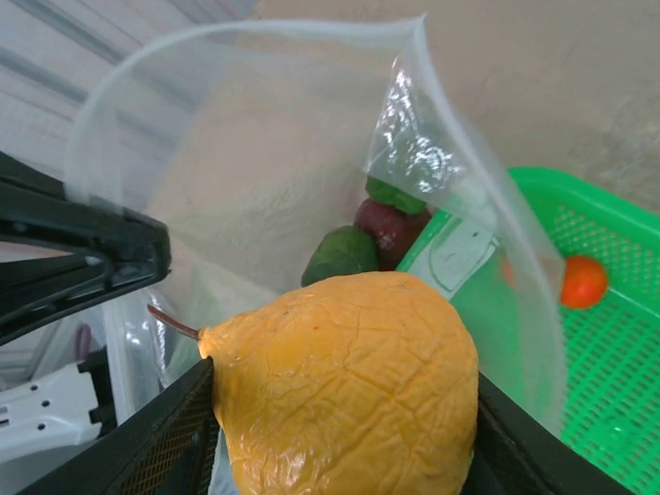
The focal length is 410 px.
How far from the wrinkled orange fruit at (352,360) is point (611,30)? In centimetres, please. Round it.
44 centimetres.
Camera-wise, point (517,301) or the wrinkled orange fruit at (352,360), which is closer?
The wrinkled orange fruit at (352,360).
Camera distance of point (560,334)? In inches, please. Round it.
13 inches.
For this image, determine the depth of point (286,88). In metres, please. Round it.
0.53 metres.
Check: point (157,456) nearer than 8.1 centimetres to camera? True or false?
True.
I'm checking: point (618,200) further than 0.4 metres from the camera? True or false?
False.
